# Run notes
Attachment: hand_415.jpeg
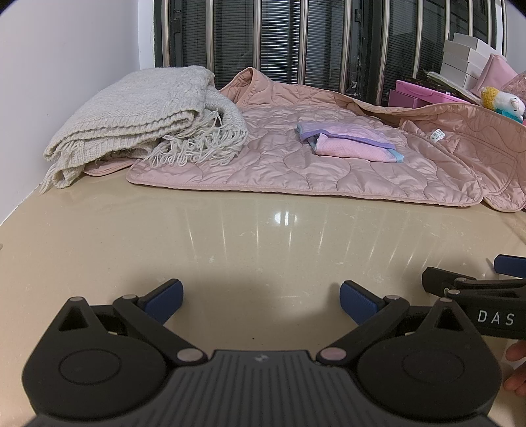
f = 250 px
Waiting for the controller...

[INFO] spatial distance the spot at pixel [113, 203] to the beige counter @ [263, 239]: 7.0 inches
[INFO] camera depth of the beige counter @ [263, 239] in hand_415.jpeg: 7.9 inches
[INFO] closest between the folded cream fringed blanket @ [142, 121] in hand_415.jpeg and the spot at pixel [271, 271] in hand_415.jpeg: the spot at pixel [271, 271] in hand_415.jpeg
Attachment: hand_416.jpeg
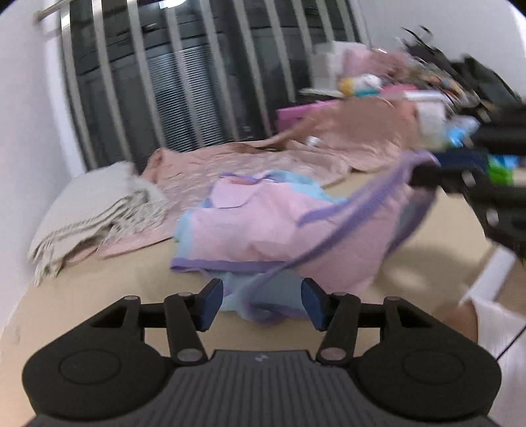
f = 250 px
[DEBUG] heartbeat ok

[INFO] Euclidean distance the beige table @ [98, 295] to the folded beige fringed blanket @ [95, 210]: 7.8 inches
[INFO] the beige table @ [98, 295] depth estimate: 10.4 inches
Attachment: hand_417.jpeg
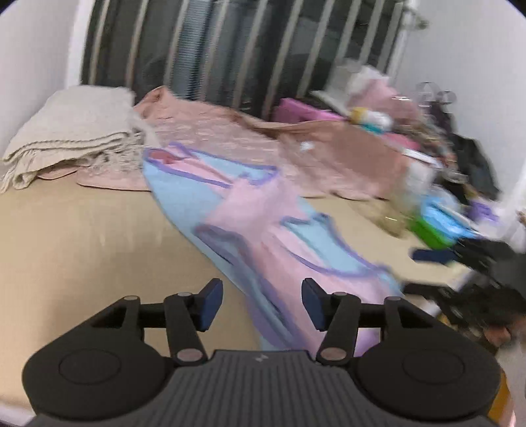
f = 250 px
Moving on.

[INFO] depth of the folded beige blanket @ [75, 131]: 12.6 inches
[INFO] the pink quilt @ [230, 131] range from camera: 27.6 inches
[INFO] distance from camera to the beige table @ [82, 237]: 9.7 inches
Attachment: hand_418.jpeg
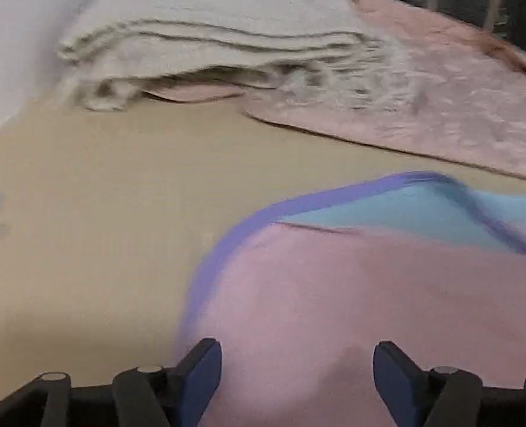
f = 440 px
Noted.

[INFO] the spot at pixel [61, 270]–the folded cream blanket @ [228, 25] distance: 9.9 inches
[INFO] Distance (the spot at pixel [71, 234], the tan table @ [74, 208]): 0.9 inches
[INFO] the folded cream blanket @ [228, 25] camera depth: 13.9 inches
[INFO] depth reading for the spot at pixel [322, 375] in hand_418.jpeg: 6.4 inches
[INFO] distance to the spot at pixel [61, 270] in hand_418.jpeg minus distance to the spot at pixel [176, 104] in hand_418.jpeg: -6.9 inches
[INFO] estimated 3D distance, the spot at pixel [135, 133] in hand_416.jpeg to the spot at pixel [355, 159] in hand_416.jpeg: 28.3 inches
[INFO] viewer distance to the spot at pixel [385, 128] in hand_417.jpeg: 23.2 inches
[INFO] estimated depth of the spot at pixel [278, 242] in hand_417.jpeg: 12.6 inches
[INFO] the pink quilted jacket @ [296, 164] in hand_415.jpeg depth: 11.7 inches
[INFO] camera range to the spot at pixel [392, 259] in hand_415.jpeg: 7.1 inches
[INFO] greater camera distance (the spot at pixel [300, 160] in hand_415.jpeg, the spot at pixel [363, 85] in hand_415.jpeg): the spot at pixel [363, 85] in hand_415.jpeg
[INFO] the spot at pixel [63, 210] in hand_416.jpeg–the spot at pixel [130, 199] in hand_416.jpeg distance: 6.8 inches
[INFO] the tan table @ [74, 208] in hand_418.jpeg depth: 9.5 inches
